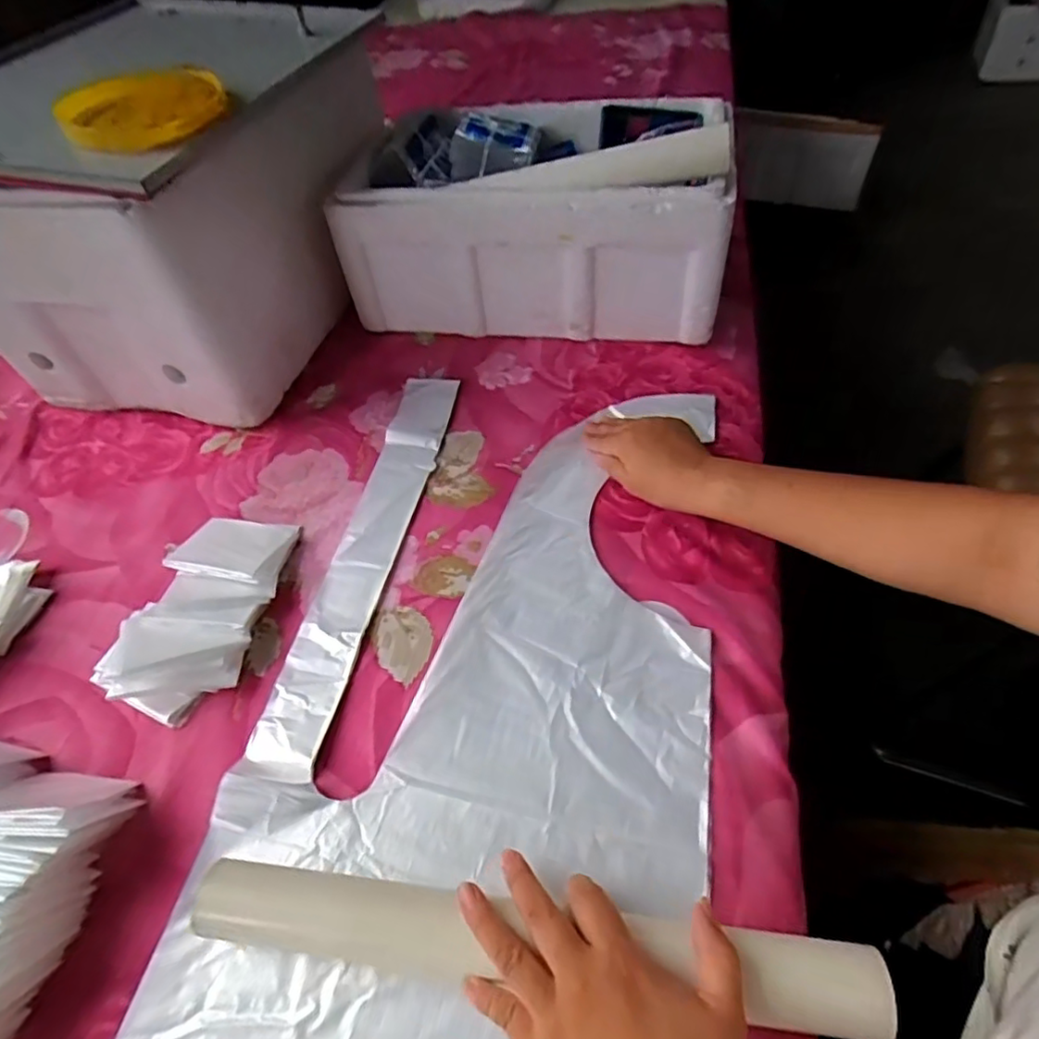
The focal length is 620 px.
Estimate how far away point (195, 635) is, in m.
0.477
